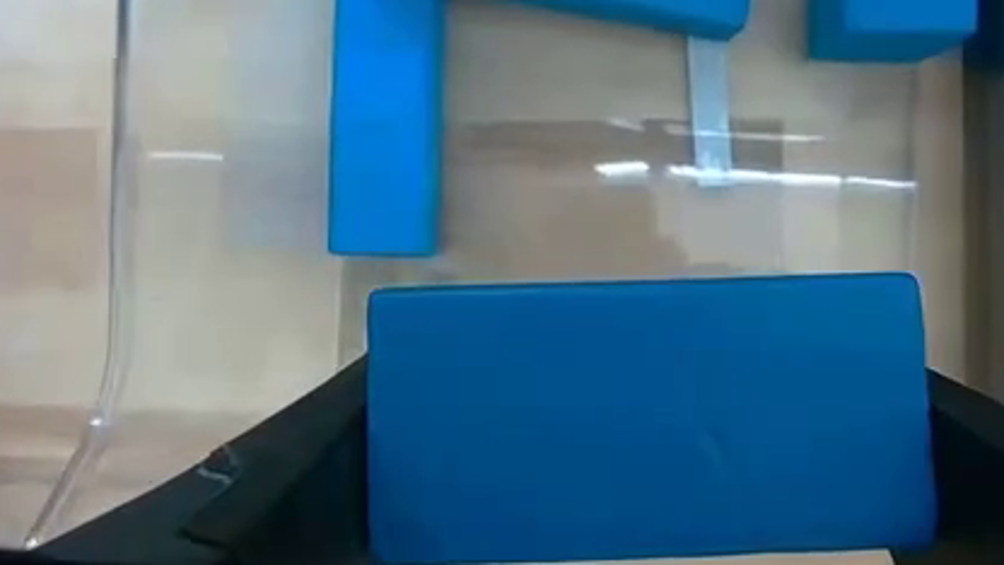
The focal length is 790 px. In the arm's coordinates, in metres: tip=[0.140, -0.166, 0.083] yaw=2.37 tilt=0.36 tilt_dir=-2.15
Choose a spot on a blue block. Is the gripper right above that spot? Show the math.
Blue block: at (652, 418)
Where the gripper would land: (648, 388)
Error right in the image: about 0.000 m
Error up in the image: about 0.001 m
Image right, in the arm's axes = (cos(yaw), sin(yaw)) = (cos(2.37), sin(2.37)) = (-0.717, 0.697)
Image up, in the arm's axes = (-sin(yaw), cos(yaw)) = (-0.697, -0.717)
Move = error right * image right + error up * image up = 0.000 * (-0.717, 0.697) + 0.001 * (-0.697, -0.717) = (-0.001, -0.001) m
Goal = tip + move = (0.140, -0.166) + (-0.001, -0.001) = (0.139, -0.167) m
Distance to move = sqrt((-0.001)^2 + (-0.001)^2) = 0.001 m
Lined up (within 0.02 m)? 0.001 < 0.02, so yes
